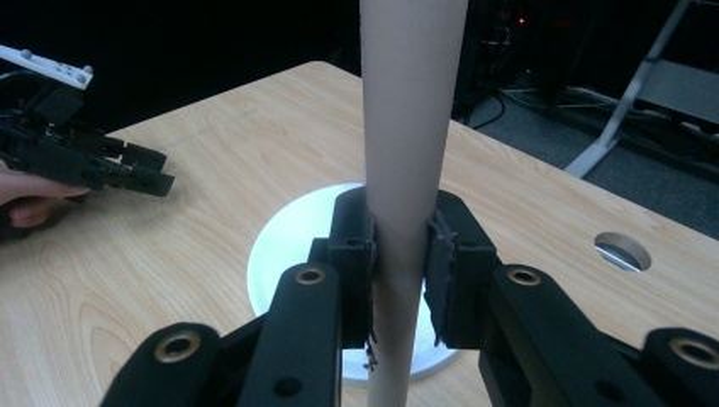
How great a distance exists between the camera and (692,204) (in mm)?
1322

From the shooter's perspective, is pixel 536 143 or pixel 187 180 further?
pixel 536 143

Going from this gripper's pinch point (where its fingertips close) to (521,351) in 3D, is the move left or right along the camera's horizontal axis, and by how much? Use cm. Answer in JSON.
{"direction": "right", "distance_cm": 1.7}

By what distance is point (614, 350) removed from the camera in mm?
52

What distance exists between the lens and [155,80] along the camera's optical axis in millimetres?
1161

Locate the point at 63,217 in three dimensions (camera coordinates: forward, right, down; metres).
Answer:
(0.372, -0.300, 0.015)

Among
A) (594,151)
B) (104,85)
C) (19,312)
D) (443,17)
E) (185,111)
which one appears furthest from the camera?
(594,151)

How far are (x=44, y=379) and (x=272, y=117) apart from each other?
377 millimetres

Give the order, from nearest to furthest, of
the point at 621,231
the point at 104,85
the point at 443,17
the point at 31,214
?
the point at 443,17 → the point at 31,214 → the point at 621,231 → the point at 104,85

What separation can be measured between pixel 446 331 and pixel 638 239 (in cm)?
39.4

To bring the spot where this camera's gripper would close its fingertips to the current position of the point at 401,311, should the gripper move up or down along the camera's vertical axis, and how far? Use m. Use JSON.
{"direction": "down", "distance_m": 0.024}

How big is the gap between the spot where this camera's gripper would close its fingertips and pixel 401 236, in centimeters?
2.6

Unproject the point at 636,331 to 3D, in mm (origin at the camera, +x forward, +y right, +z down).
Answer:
(298, 226, 105)

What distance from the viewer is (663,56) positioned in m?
1.291

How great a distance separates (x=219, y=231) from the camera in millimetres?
365

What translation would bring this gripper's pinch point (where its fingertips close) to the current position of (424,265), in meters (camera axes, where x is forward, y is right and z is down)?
(-0.017, 0.008, 0.010)

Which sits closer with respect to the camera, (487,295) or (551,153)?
(487,295)

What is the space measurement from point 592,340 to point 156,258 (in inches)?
14.20

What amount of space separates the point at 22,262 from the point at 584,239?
1.747 ft

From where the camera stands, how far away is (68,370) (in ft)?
0.863

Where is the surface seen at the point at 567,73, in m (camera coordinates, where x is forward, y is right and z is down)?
(1.585, 0.902, -0.560)

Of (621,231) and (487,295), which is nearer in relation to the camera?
(487,295)

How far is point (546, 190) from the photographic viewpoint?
0.424 metres

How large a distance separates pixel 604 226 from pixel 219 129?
478 millimetres

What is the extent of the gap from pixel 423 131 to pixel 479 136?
46.3 centimetres

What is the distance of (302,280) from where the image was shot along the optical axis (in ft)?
0.229

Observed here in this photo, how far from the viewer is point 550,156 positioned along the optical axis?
4.984ft
